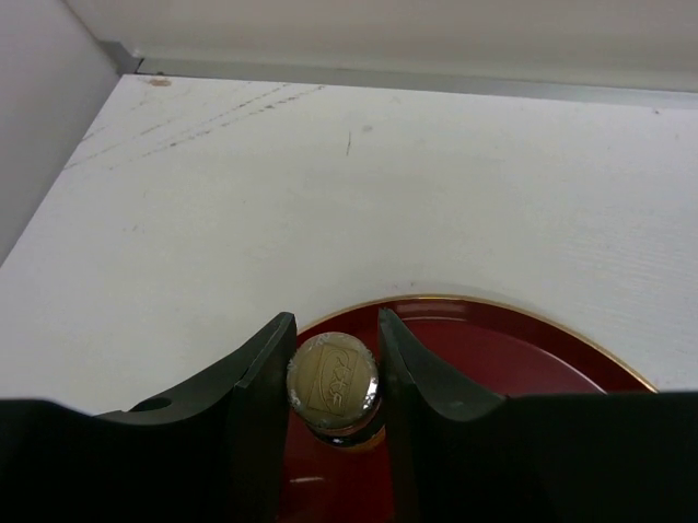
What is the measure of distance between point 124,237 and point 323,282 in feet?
0.632

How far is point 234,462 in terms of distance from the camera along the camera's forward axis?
69 mm

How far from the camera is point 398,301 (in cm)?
26.6

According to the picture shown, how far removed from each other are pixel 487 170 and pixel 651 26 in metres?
0.145

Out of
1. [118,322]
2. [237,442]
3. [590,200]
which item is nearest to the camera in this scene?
[237,442]

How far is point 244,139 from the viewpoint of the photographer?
392 mm

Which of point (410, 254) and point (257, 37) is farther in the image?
point (257, 37)

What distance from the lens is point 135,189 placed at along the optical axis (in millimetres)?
397

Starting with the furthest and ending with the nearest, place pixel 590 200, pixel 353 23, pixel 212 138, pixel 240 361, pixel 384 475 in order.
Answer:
pixel 212 138 → pixel 353 23 → pixel 590 200 → pixel 384 475 → pixel 240 361

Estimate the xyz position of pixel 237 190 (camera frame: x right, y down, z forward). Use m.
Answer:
(-0.095, -0.060, 0.367)

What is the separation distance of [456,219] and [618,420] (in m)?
0.286

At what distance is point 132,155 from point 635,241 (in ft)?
1.410

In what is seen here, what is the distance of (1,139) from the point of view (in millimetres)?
445

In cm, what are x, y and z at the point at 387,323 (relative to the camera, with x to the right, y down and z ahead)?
(1.1, 1.8, 12.6)

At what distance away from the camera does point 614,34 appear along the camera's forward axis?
1.012 feet

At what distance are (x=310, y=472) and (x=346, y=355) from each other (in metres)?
0.176

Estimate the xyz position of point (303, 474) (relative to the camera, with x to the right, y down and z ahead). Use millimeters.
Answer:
(-27, 128, 257)

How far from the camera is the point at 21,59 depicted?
449mm

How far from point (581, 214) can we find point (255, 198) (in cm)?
24.7

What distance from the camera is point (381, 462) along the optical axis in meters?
0.251

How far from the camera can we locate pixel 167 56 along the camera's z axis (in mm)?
497

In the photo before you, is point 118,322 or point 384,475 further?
point 118,322

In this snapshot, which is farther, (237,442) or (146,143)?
(146,143)
